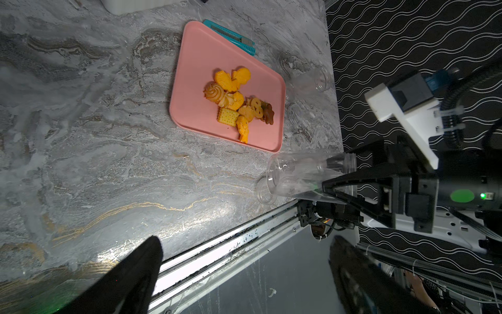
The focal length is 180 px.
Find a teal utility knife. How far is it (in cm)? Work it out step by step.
Position in the image: (239, 40)
Edges: (209, 20), (255, 50)
Span in pixels = √((255 - 209)² + (50 - 20)²) = 55 px
Physical span ≈ 12.6 cm
Distance = focal length × physical span / span in pixels = 180 × 12.6 / 55 = 41.2 cm
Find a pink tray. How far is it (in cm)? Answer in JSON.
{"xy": [208, 54], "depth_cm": 38.6}
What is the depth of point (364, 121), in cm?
72.0
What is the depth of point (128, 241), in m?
0.278
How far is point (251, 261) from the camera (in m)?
0.412
